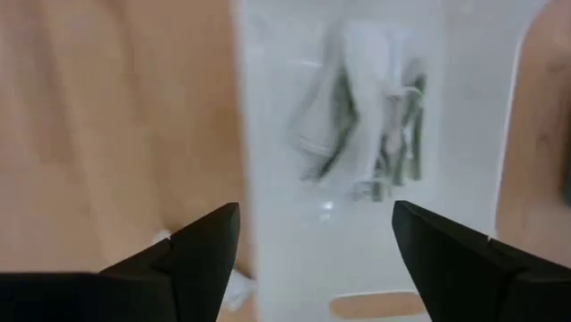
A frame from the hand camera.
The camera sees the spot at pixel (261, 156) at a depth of 19.9 cm.
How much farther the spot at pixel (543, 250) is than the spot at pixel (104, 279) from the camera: 19.1 cm.
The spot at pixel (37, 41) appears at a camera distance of 17.6 cm.
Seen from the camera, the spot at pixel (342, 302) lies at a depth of 23.0 cm.
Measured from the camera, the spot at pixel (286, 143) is 19.8 cm away.
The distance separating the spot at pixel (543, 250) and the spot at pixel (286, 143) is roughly 22.9 cm.
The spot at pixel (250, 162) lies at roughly 20.0 cm from the camera.
